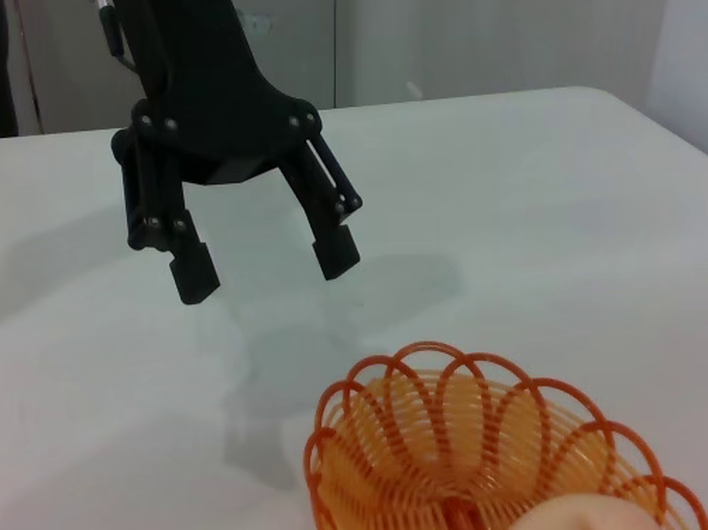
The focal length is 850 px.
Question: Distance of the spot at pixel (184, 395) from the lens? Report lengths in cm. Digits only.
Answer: 44

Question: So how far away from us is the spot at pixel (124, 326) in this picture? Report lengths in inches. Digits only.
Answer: 19

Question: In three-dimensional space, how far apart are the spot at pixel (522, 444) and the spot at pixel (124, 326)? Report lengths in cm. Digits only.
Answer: 24

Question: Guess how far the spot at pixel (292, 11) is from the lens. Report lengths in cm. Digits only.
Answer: 215

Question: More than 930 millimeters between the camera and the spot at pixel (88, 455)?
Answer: No.

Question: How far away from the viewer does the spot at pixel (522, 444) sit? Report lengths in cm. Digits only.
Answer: 37

